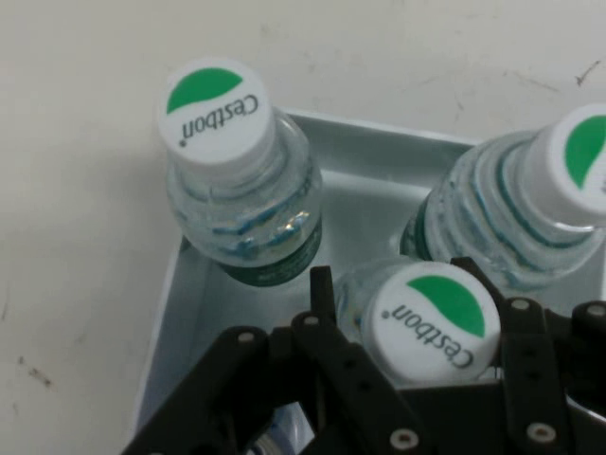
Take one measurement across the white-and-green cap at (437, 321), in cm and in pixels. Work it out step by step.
Actual span ~ 3.5 cm
Opposite edges: (361, 324), (499, 319)
Apparent span = sqrt((499 - 361)**2 + (324 - 319)**2) = 138 px
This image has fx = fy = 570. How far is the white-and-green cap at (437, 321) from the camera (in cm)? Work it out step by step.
Distance from the camera = focal length * actual span / apparent span = 570 * 3.5 / 138 = 14.5 cm
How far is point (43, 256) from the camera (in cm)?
34.2
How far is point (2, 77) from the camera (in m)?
0.367
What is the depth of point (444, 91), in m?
0.363
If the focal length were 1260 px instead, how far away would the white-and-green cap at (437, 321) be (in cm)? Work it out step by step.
Distance from the camera = focal length * actual span / apparent span = 1260 * 3.5 / 138 = 32.0 cm
